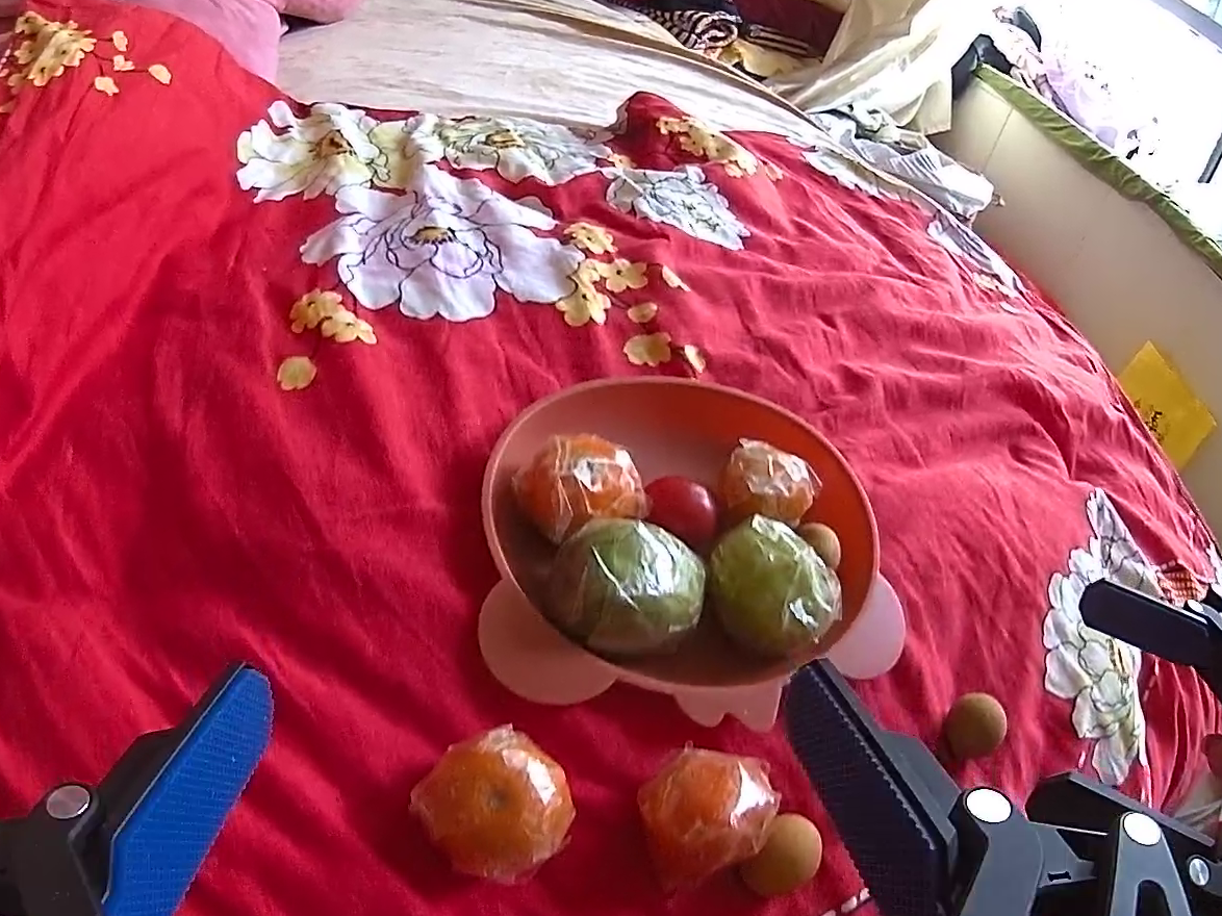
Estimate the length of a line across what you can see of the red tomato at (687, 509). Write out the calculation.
True span ≈ 3.0 cm
Opposite edges: (647, 485), (716, 527)
Span in the image = √((716 − 647)² + (527 − 485)²) = 81 px
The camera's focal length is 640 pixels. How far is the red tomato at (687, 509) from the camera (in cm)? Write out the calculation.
Depth = focal length × true span / span in the image = 640 × 3.0 / 81 = 23.7 cm
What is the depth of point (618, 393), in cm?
25.9
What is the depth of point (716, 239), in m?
0.39
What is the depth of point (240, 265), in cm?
29.6
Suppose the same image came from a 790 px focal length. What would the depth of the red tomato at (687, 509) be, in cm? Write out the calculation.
Depth = focal length × true span / span in the image = 790 × 3.0 / 81 = 29.3 cm
